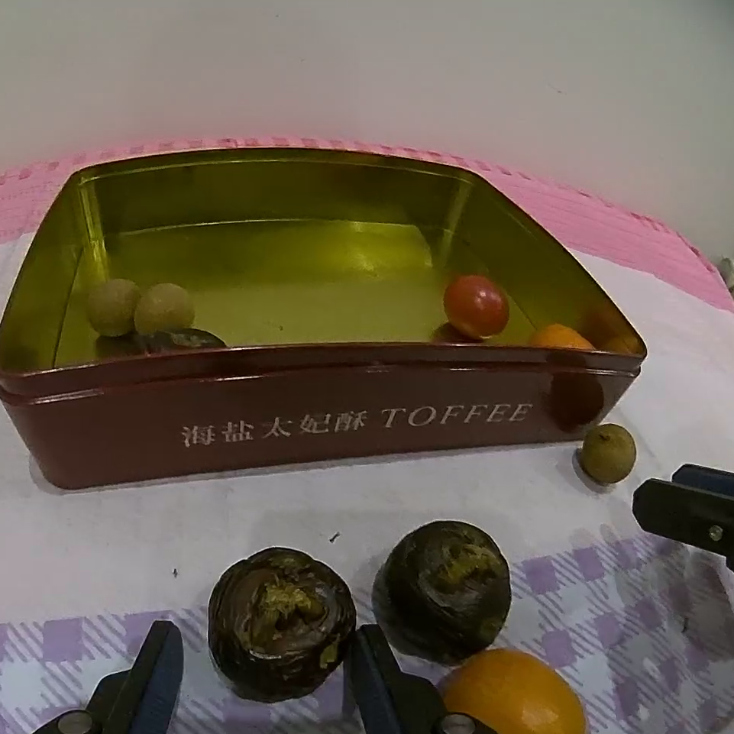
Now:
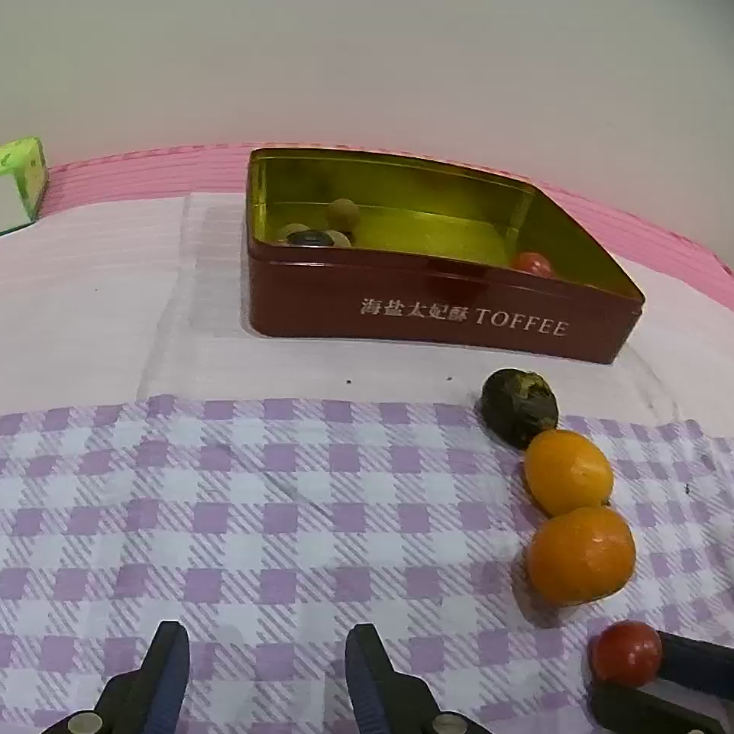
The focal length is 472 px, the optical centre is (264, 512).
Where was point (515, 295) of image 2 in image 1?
[447, 379]
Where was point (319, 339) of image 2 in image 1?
[130, 488]
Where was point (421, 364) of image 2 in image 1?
[290, 515]
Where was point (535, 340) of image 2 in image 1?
[478, 432]
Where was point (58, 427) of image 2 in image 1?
out of view
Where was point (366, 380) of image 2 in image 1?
[195, 566]
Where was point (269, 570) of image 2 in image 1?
out of view
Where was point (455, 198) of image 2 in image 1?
[363, 196]
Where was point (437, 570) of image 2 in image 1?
out of view
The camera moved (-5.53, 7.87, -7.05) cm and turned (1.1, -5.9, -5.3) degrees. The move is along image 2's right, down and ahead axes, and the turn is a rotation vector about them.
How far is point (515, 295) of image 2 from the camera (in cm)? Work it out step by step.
Same point in image 1: (447, 379)
Lens distortion: too large to triangulate
Depth ~ 19.5 cm
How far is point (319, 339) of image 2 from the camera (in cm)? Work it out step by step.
Same point in image 1: (130, 488)
Lens distortion: too large to triangulate
Depth ~ 22.5 cm
